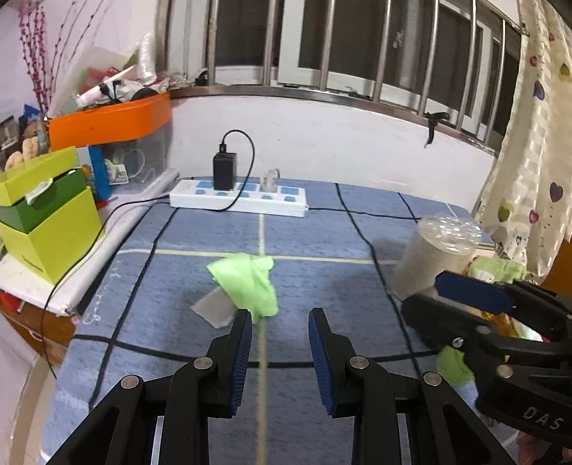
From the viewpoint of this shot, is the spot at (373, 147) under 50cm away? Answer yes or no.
no

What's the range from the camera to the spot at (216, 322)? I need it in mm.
245mm

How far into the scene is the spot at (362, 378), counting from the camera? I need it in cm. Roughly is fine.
7cm

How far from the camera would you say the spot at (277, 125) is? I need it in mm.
580mm

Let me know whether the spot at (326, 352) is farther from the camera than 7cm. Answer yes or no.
yes

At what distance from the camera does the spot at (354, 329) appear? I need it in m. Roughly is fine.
0.26m

